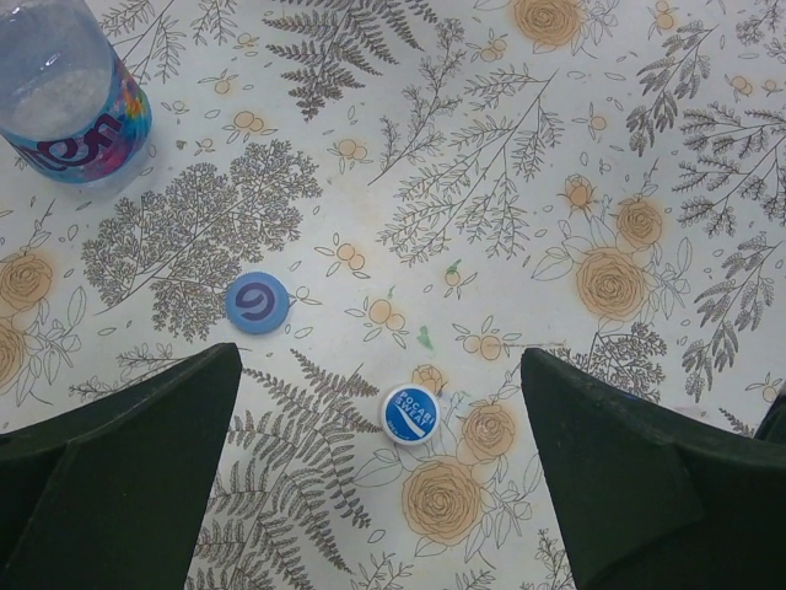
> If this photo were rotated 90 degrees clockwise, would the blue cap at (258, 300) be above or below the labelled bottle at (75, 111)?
Below
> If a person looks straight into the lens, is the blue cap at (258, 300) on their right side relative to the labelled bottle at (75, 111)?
No
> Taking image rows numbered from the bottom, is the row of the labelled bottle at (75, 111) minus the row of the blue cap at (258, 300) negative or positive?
Positive
